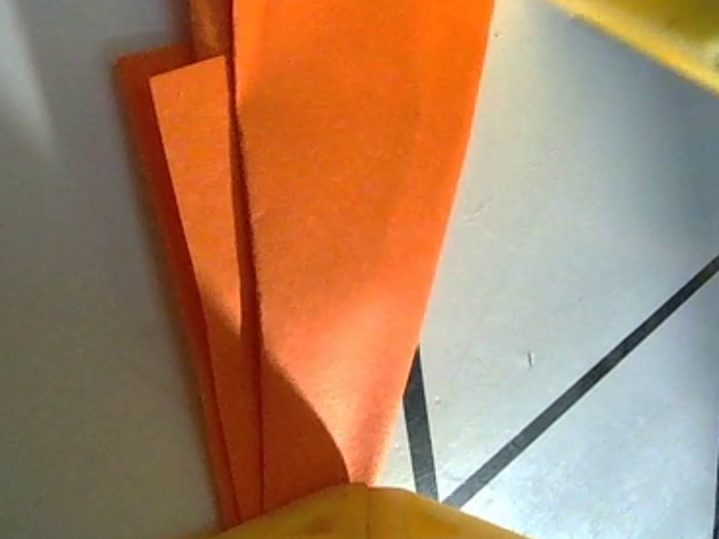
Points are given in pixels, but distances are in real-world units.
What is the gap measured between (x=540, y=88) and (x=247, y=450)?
2.36 inches

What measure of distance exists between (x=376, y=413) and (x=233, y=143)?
1.51 inches

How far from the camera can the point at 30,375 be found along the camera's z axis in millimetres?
63

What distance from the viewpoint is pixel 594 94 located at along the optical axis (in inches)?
4.41

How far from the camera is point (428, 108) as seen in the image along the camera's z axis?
0.084 meters

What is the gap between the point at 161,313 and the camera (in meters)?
0.070

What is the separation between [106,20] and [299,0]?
1.8cm

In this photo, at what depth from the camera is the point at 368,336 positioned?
87mm

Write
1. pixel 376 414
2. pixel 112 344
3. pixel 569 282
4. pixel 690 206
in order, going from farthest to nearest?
pixel 690 206 → pixel 569 282 → pixel 376 414 → pixel 112 344

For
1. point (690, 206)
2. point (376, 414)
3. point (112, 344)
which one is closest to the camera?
point (112, 344)

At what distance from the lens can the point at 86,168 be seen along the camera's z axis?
0.062m

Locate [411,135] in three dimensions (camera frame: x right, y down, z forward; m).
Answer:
(0.006, -0.014, 0.083)

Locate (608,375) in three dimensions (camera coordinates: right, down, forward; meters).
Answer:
(0.044, 0.019, 0.138)

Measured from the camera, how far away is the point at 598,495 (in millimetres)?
146

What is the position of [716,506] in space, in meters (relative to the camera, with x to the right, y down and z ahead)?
(0.091, 0.061, 0.200)

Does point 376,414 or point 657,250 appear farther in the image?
point 657,250

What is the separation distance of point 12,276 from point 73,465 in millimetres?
19

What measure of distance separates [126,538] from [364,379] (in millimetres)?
30

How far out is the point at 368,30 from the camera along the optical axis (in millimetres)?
76

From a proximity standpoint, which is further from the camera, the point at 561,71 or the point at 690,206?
the point at 690,206

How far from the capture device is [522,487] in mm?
126

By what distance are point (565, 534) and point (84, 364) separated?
0.104m

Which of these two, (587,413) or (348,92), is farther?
(587,413)
